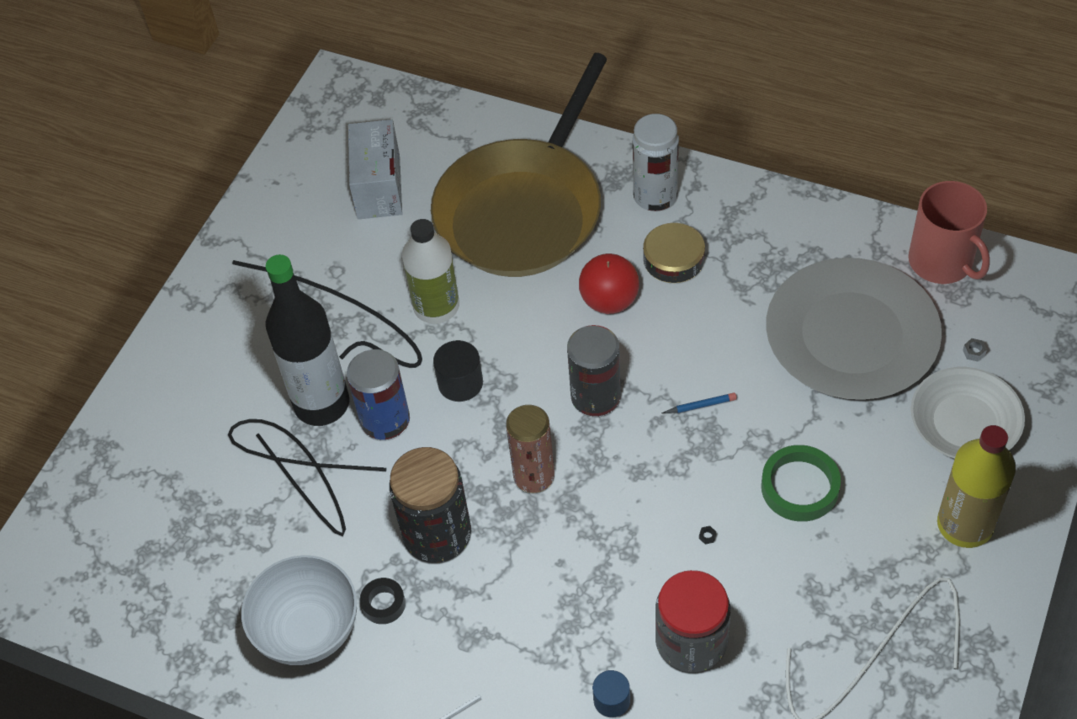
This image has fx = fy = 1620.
Between the plate located at column 964, row 408 and pixel column 528, row 3, the lens is nearest to the plate located at column 964, row 408.
The Euclidean distance from the cylinder located at column 611, row 694 to the can located at column 530, row 448 measures 31 centimetres.
The range from the camera to the can located at column 530, row 448 is 197 centimetres.
Looking through the camera, the cylinder located at column 611, row 694 is about 187 centimetres away.
The segment joining the plate located at column 964, row 408 and pixel column 329, row 601 has a length of 85 centimetres.
In terms of distance to the camera, between pixel column 1014, row 125 and pixel column 310, row 260 the larger belongs to pixel column 1014, row 125.
Of pixel column 915, row 203 and pixel column 329, row 601, the camera is farther from pixel column 915, row 203.
